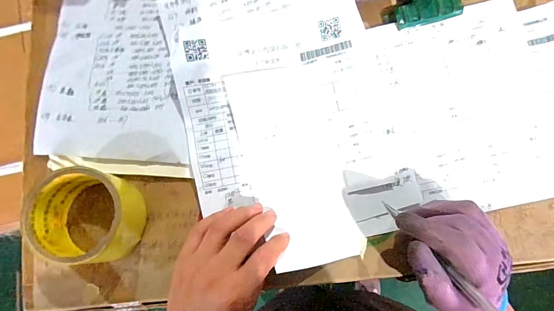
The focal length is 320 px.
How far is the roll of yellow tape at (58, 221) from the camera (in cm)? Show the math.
Endpoints: (22, 217), (147, 217)
Physical span ≈ 12.2 cm
Span in the image = 147 − 22 = 125 px
Depth = focal length × physical span / span in the image = 320 × 12.2 / 125 = 31.2 cm
